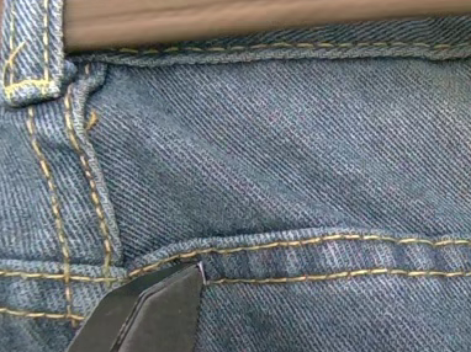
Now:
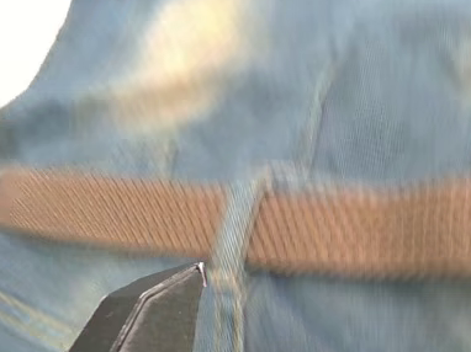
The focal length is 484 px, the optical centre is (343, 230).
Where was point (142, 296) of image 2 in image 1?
on the gripper
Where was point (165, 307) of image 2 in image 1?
on the gripper
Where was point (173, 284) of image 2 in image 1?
on the gripper
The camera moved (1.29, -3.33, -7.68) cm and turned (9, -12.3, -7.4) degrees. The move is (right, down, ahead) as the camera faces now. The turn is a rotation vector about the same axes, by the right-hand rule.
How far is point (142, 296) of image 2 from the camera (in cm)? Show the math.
In image 1: it moves with the camera, so can't triangulate
Depth ≈ 7.5 cm
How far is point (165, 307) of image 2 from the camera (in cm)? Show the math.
In image 1: it moves with the camera, so can't triangulate
Depth ≈ 8.0 cm
